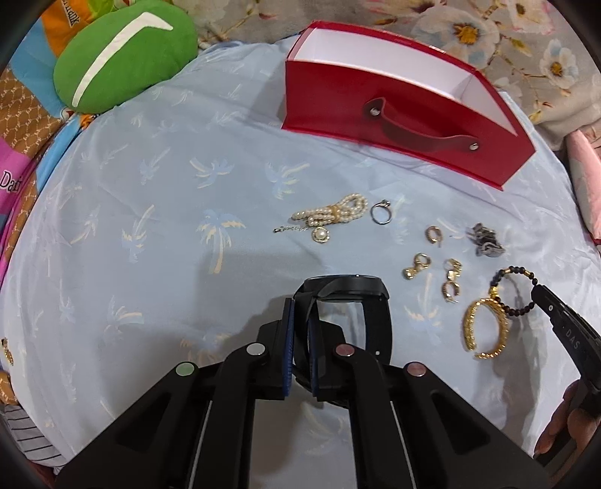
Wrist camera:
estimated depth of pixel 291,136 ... 24 centimetres
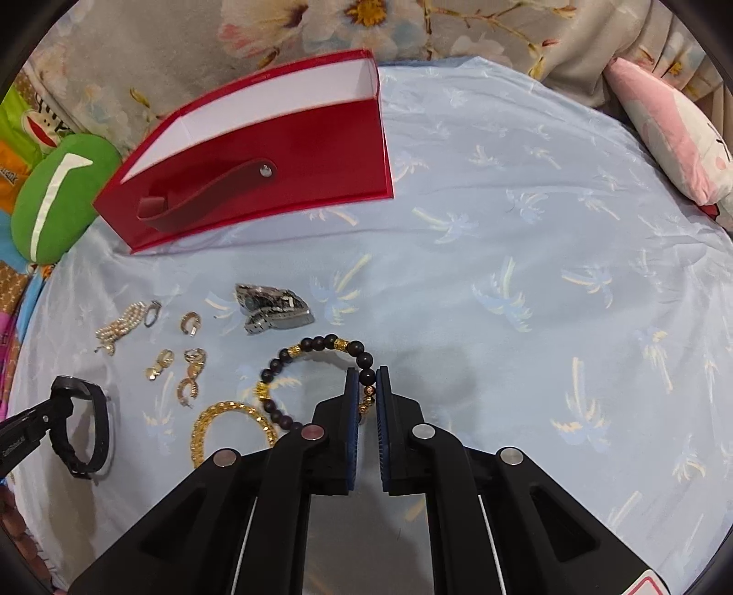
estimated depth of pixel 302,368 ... 16 centimetres
